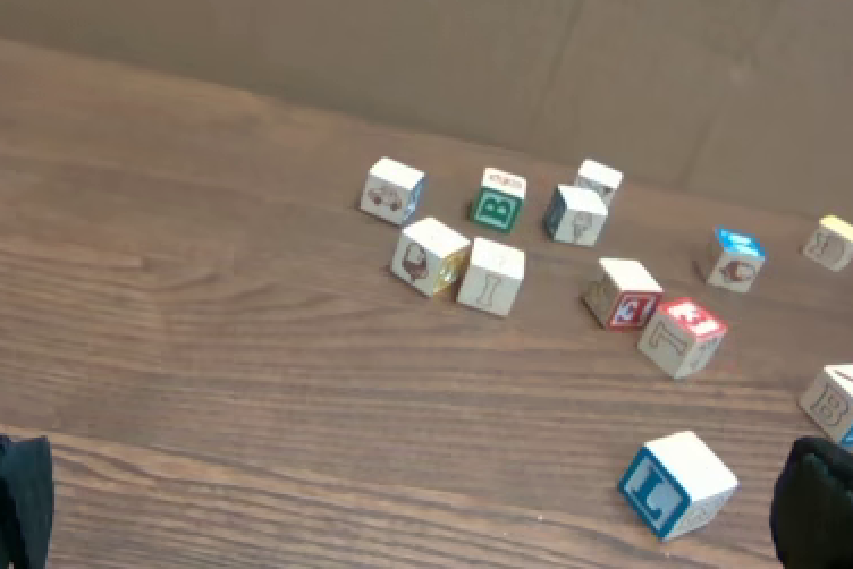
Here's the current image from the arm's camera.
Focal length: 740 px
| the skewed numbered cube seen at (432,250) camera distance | 412 millimeters |
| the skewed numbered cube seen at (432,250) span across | 37 millimeters |
